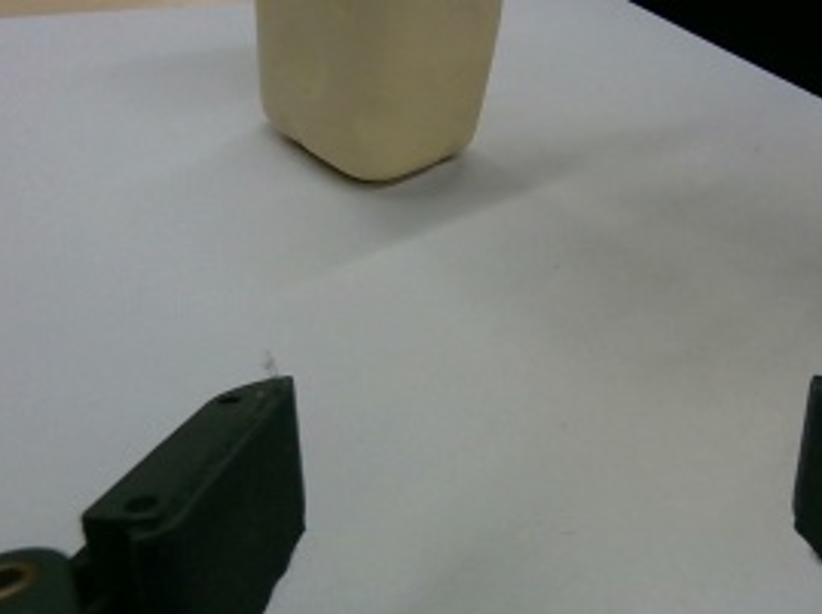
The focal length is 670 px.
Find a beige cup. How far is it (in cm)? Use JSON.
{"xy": [374, 65], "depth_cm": 25.5}
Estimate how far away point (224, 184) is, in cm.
27.8
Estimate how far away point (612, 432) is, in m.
0.227
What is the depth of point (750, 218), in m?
0.362
